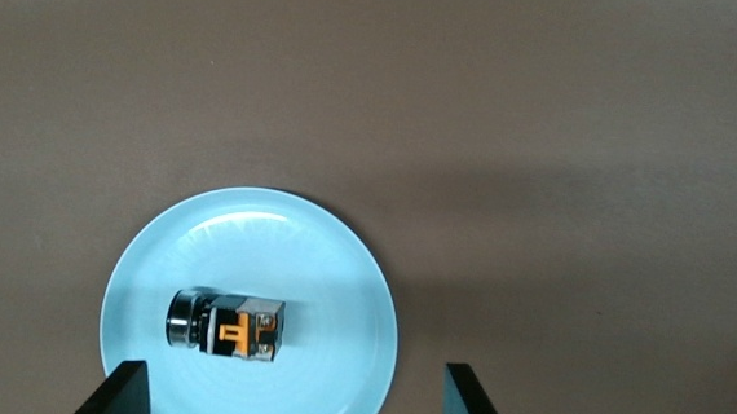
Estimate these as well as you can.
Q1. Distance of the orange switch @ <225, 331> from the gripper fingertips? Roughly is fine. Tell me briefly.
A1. Distance is 14 cm.

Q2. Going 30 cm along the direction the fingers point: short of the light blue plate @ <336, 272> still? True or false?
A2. False.

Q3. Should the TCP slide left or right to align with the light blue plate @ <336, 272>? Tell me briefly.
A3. The answer is right.

